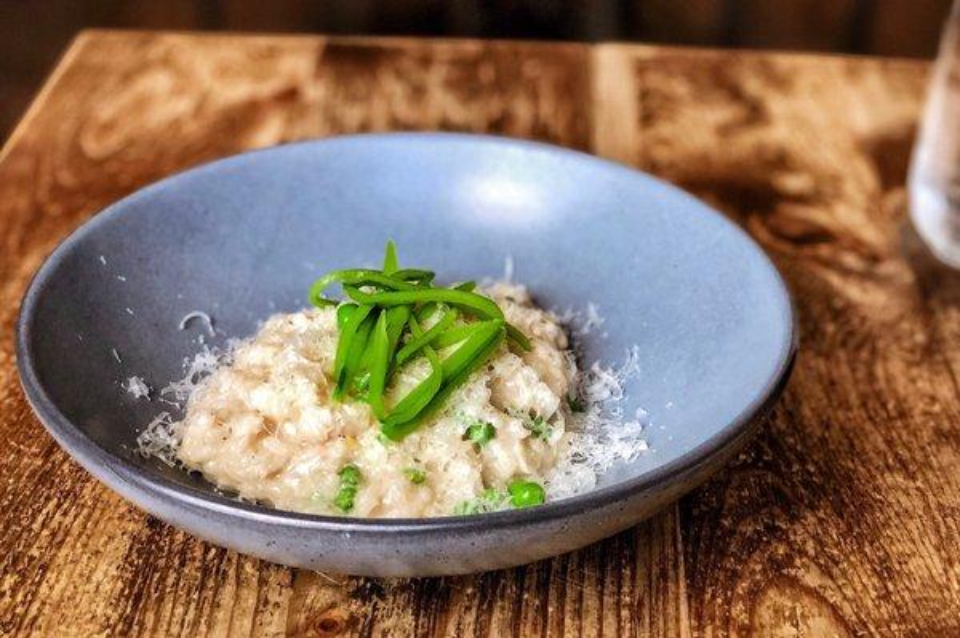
How far is the surface at (x=258, y=197) to the green garnish seen at (x=404, y=338) (meters)? A rough figure will do. Just the number.

0.12

Which one is closer to the lens, the creamy risotto seen at (x=381, y=477) or the surface at (x=757, y=176), in this image?

creamy risotto seen at (x=381, y=477)

How much farther from the viewer is the surface at (x=896, y=168) than the surface at (x=258, y=197) (meters)? A rough figure will do. Just the number.

0.12

